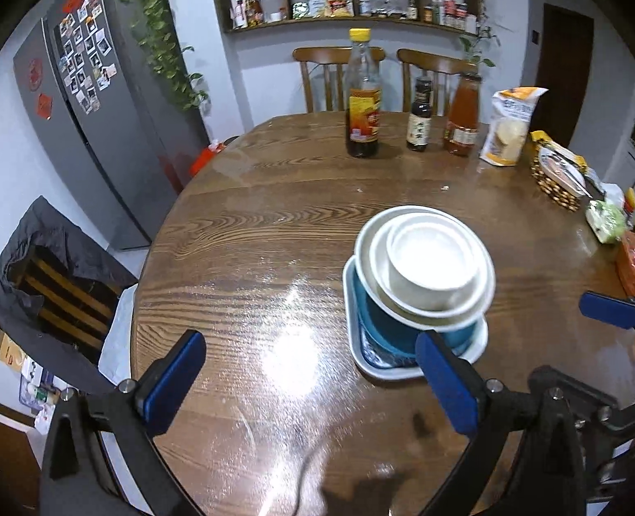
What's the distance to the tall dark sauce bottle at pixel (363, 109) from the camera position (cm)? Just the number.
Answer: 36.5
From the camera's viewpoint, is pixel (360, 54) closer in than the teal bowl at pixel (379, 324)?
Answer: Nope
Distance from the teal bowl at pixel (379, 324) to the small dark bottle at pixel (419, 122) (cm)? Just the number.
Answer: 39.3
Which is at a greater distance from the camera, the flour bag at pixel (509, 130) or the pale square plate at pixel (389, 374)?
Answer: flour bag
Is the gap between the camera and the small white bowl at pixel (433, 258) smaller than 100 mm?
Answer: Nope
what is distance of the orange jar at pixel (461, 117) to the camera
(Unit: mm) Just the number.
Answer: 380
